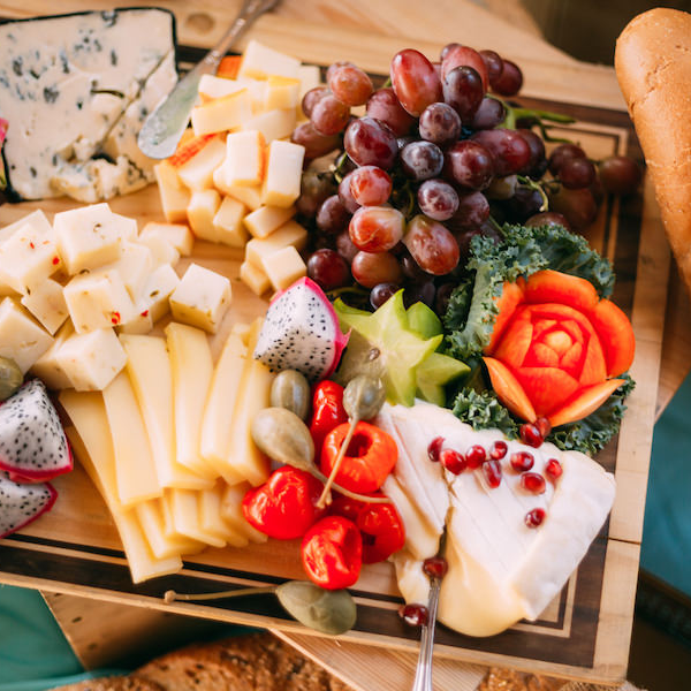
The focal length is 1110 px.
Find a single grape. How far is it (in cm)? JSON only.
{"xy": [415, 81], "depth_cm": 39.1}
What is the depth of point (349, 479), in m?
0.368
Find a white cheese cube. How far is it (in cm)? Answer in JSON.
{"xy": [14, 334], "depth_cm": 38.7}
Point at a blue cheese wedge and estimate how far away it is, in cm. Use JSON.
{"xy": [78, 98], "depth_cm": 45.0}
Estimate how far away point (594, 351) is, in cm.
38.9
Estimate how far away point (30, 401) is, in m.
0.378
